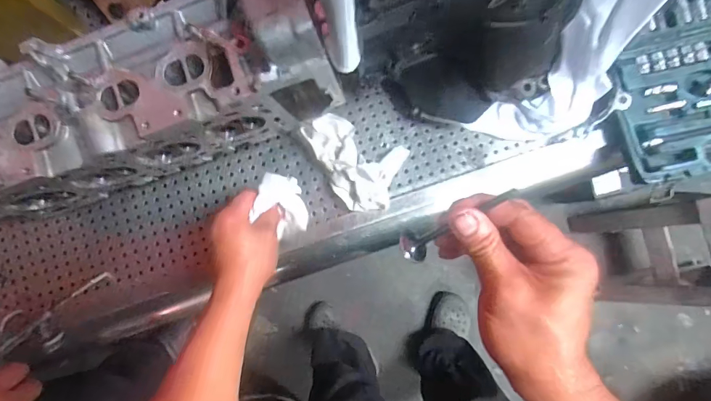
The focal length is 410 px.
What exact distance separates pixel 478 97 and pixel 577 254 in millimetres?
364

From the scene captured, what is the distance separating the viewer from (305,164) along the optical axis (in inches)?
24.12

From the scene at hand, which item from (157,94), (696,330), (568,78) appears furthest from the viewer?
(696,330)

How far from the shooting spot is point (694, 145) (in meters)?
0.56

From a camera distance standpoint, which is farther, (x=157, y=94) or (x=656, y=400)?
(x=656, y=400)

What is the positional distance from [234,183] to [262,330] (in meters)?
0.72

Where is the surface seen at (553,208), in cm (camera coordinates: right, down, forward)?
(60.1, 2.3, 125.2)

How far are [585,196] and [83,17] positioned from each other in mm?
1113

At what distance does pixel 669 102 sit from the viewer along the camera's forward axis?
1.871ft

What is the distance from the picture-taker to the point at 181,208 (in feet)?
2.00

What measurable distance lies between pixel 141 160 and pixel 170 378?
25.9cm

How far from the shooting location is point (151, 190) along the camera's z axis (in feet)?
1.99

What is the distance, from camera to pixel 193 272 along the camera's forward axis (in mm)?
594

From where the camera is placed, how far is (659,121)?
56.0cm

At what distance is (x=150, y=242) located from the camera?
601mm

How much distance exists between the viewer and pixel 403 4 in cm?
38.8

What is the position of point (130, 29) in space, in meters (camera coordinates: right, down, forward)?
(-0.224, -0.170, 0.410)

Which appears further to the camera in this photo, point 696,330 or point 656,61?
point 696,330

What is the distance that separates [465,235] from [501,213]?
1.03 inches

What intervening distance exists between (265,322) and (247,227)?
83.7cm

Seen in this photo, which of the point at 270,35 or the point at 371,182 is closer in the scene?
the point at 270,35

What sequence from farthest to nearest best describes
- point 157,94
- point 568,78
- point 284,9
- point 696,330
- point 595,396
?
point 696,330 > point 568,78 > point 157,94 > point 284,9 > point 595,396

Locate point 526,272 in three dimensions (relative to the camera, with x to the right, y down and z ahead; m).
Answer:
(0.104, 0.044, 0.252)
